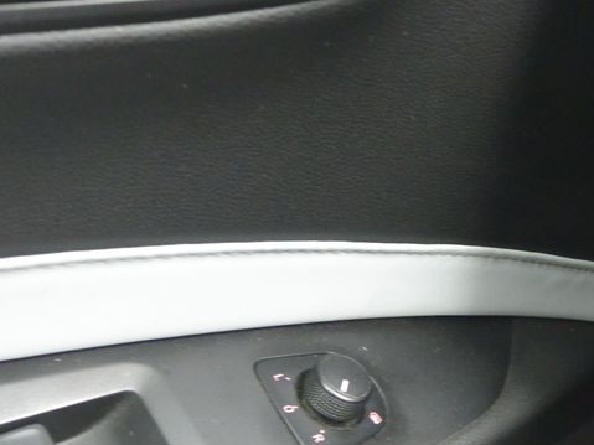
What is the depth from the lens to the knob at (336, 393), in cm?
36.1
